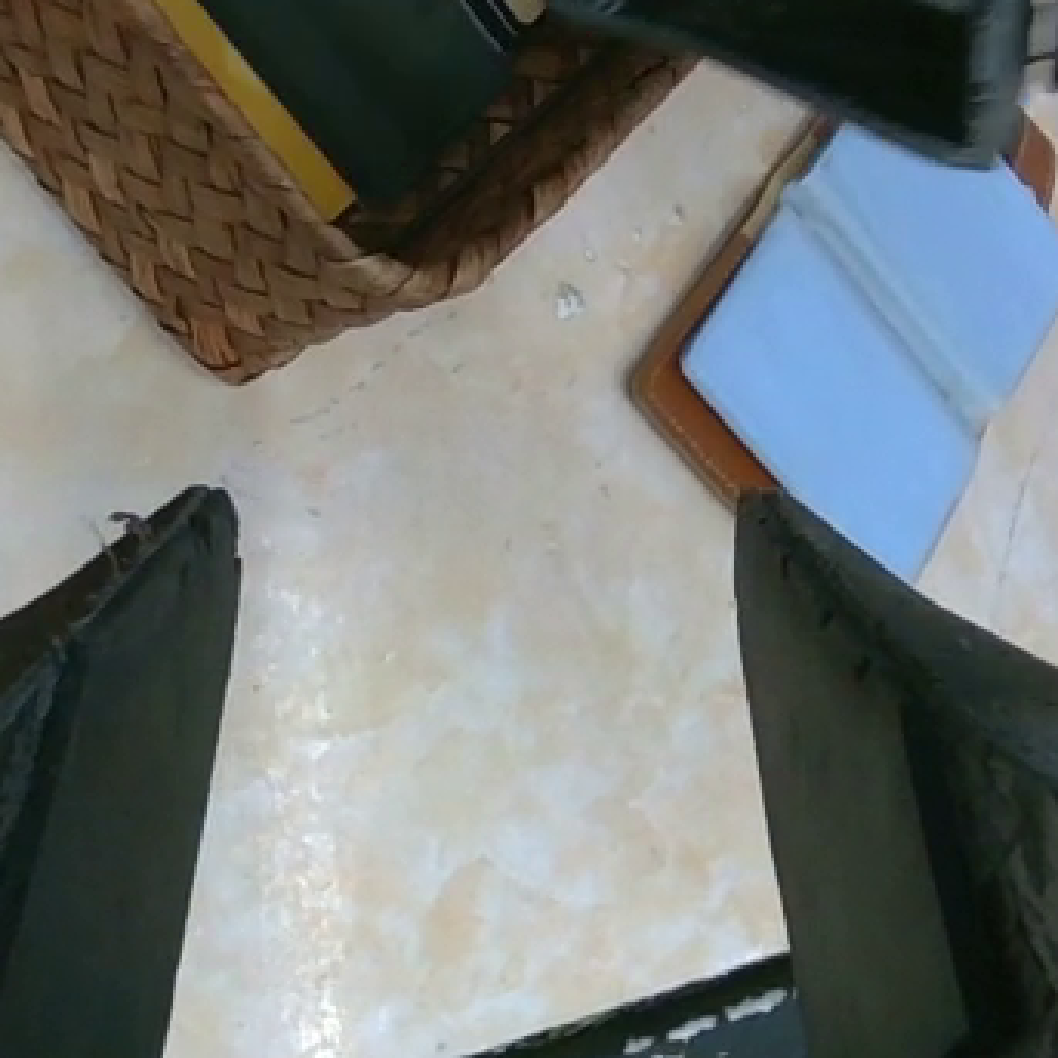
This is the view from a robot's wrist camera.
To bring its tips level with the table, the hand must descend 13.3 cm.
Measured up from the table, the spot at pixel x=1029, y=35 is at 16.1 cm.
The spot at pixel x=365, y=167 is 1.7 cm above the table.
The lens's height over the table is 26.2 cm.
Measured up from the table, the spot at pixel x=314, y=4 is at 1.8 cm.
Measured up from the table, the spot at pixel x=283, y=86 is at 1.8 cm.
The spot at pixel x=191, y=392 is 0.0 cm above the table.
